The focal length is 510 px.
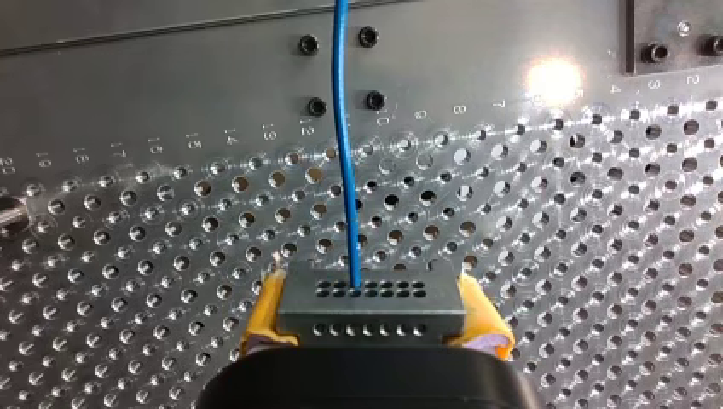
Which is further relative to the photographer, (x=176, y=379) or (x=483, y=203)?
(x=176, y=379)

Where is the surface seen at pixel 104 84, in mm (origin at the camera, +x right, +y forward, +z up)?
(-131, 262, 68)

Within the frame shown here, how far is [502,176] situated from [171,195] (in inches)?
7.03

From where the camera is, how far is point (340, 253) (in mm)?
287

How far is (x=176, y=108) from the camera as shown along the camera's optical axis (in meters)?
0.266

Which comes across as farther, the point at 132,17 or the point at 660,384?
the point at 660,384

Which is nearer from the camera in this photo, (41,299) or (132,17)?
(132,17)

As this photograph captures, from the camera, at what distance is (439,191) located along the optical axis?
278 millimetres

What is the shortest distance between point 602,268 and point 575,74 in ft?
0.358

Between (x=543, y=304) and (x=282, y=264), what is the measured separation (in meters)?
0.151

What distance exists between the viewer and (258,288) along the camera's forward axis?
0.295 metres

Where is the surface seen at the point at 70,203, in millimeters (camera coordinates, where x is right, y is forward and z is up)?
(-158, 278, 8)

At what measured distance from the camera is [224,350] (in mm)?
302

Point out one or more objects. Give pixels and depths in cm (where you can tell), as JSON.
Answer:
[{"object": "desk", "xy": [553, 212], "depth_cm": 28.2}, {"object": "grey connector", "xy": [372, 295]}, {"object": "blue cable", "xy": [343, 154]}]

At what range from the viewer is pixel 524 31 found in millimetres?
257

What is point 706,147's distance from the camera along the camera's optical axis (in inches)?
10.79

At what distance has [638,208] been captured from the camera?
0.282 metres

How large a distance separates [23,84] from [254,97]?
0.386 ft
